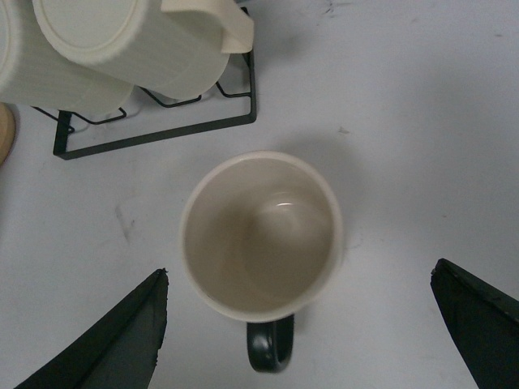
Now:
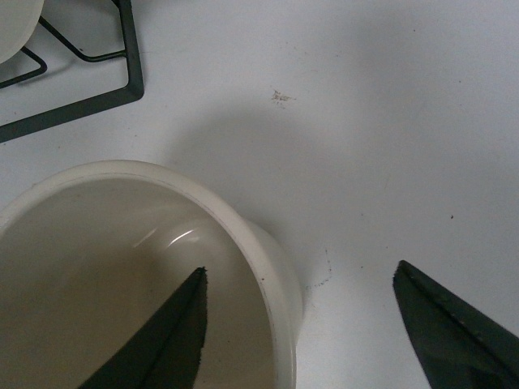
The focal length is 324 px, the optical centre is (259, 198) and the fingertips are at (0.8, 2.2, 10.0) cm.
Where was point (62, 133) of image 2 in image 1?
[201, 138]
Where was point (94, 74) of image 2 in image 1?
[227, 105]
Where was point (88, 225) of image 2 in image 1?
[235, 186]
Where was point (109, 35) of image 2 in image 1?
[237, 81]
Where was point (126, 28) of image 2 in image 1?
[252, 78]
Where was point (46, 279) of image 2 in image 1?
[212, 209]
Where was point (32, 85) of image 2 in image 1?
[186, 107]
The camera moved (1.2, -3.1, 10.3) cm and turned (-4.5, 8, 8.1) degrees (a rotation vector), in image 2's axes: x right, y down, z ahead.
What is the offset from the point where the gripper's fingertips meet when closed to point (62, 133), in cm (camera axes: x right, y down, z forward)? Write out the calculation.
Match in image 1: (201, 138)
Lens distortion: small
With the camera's turn undone = (201, 138) rotated by (4.5, -8, -8.1) degrees = (141, 121)
Parallax in x = 141 - 62 = 79 px
Pixels from centre = 141 - 259 = -118 px
Depth = (focal length * move right - pixels from centre * move ahead) / parallax = (324 * 1.2 - (-118) * 10.3) / 79 = (388.8 - (-1215.4)) / 79 = 1604.2 / 79 = 20.3 cm
Right of the camera ≈ -12.5 cm
Down from the camera ≈ -4.2 cm
Offset = (right, down, depth) - fingertips = (-12.5, -4.2, 20.3) - (0.8, 2.2, 10.0) = (-13.3, -6.4, 10.3) cm
If I closed now, would that point be between the fingertips? no
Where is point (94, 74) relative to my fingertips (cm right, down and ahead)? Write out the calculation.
Match in image 1: (227, 105)
Lens distortion: small
With the camera's turn undone = (227, 105) rotated by (4.5, -8, -8.1) degrees = (164, 83)
Parallax in x = 164 - 94 = 70 px
Pixels from centre = 164 - 259 = -95 px
Depth = (focal length * move right - pixels from centre * move ahead) / parallax = (324 * 1.2 - (-95) * 10.3) / 70 = (388.8 - (-978.5)) / 70 = 1367.3 / 70 = 19.5 cm
Right of the camera ≈ -10.0 cm
Down from the camera ≈ -7.6 cm
Offset = (right, down, depth) - fingertips = (-10.0, -7.6, 19.5) - (0.8, 2.2, 10.0) = (-10.8, -9.8, 9.5) cm
If I closed now, would that point be between the fingertips? no
